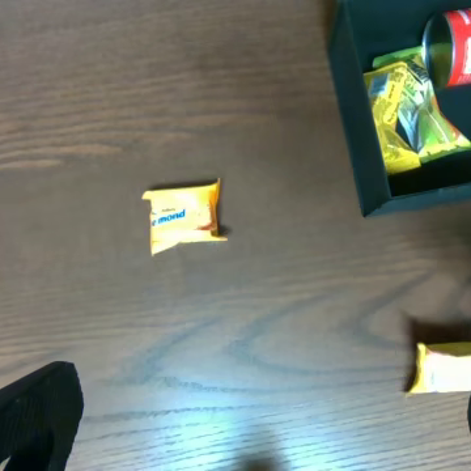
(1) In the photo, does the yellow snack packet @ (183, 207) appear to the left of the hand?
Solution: Yes.
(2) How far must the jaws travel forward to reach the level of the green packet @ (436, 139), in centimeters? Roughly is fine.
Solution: 32
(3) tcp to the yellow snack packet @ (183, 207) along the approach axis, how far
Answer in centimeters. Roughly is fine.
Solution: 29
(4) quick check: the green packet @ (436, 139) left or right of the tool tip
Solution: right
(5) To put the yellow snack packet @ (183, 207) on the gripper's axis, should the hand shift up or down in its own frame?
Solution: down
